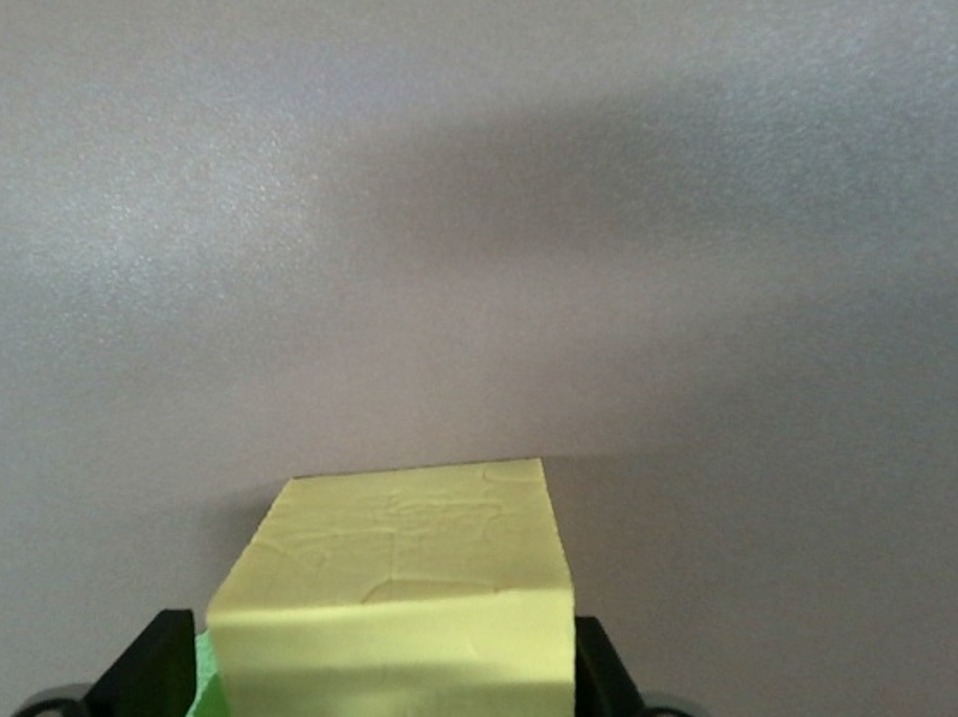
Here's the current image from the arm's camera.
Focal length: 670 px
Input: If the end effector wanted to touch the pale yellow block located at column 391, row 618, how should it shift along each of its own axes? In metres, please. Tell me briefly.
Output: Shift 0.005 m right, 0.030 m up and 0.049 m back.
